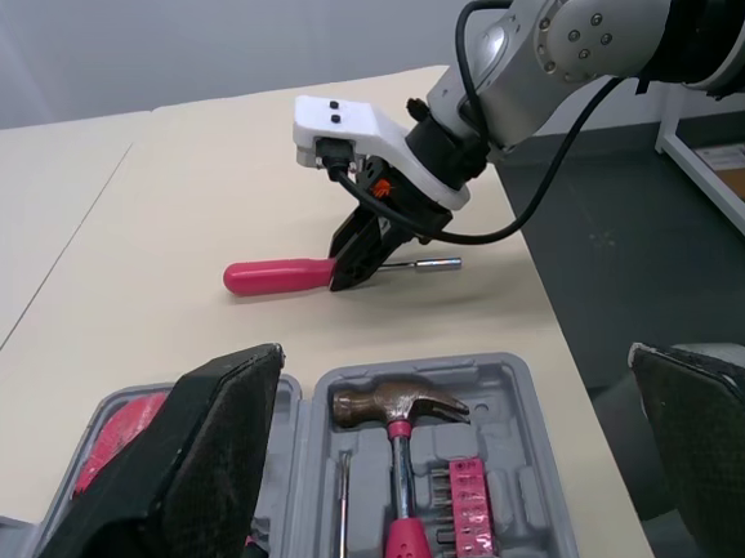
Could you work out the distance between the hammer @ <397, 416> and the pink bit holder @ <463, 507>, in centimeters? about 5.7 centimeters
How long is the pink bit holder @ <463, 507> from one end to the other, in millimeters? about 45 millimeters
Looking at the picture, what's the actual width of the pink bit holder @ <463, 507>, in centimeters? about 1.7 centimeters
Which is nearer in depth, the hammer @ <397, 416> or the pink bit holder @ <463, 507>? the pink bit holder
